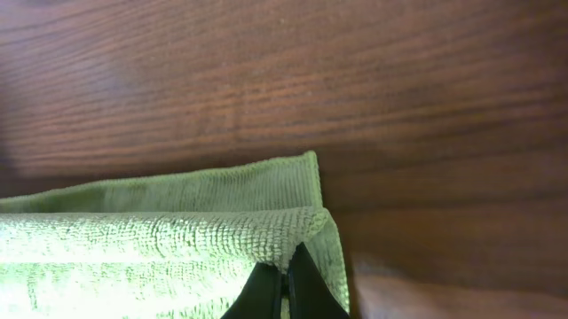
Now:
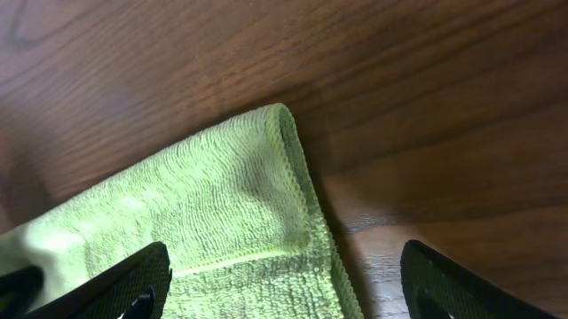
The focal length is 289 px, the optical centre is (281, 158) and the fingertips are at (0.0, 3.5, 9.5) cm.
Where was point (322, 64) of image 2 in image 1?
[350, 105]
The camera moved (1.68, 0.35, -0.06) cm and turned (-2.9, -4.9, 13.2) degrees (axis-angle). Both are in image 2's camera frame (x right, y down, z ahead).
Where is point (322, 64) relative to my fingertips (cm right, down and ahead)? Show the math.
Match in image 1: (350, 105)
Lens distortion: small
With the camera's turn undone = (350, 105) rotated by (2.9, 4.9, -13.2) degrees = (361, 71)
Shift in x = 361 − 322 = 39 px
Pixels from centre = 361 − 281 = 80 px
Depth = (focal length × move right − pixels from centre × move ahead) ÷ shift = (289 × 1.68 − 80 × (-0.06)) ÷ 39 = (485.52 − (-4.8)) ÷ 39 = 490.32 ÷ 39 = 12.6 cm
Right of the camera = (x − centre x) × depth ÷ focal length = (322 − 281) × 12.6 ÷ 289 = 1.8 cm
Down from the camera = (y − centre y) × depth ÷ focal length = (64 − 158) × 12.6 ÷ 289 = -4.1 cm
Offset = (right, down, depth) − fingertips = (1.8, -4.1, 12.6) − (0.0, 3.5, 9.5) = (1.8, -7.6, 3.1) cm
Between the fingers? no
